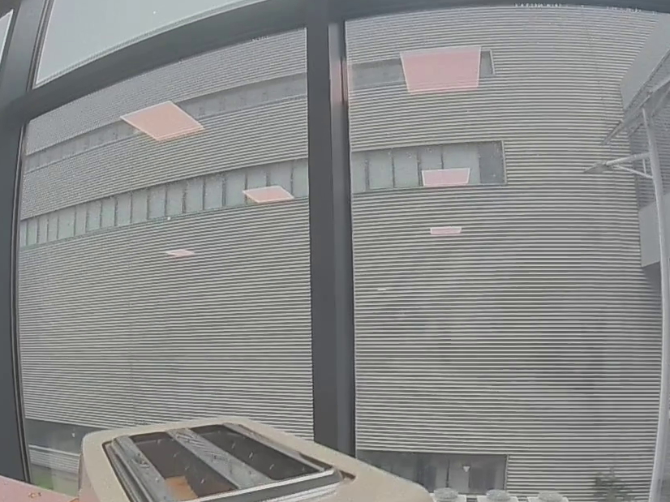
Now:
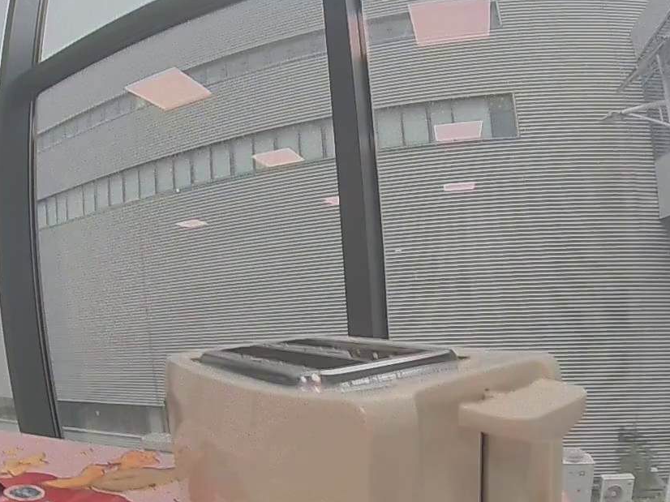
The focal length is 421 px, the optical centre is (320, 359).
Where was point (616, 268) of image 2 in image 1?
[595, 318]
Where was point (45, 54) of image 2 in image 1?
[39, 81]
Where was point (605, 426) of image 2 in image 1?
[582, 472]
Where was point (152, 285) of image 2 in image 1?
[131, 314]
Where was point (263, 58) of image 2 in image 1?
[252, 93]
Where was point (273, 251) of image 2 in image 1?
[251, 287]
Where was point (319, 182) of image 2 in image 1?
[300, 220]
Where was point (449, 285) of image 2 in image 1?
[425, 331]
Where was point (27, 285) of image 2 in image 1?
[9, 304]
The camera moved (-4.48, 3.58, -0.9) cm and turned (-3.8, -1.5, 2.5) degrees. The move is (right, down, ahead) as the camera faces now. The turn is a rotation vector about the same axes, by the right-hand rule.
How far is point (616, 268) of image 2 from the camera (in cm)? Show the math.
Same point in image 1: (595, 318)
Lens distortion: too large to triangulate
Depth ≈ 90.7 cm
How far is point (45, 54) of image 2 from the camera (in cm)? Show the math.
Same point in image 1: (39, 81)
Lens distortion: too large to triangulate
Depth ≈ 143.2 cm
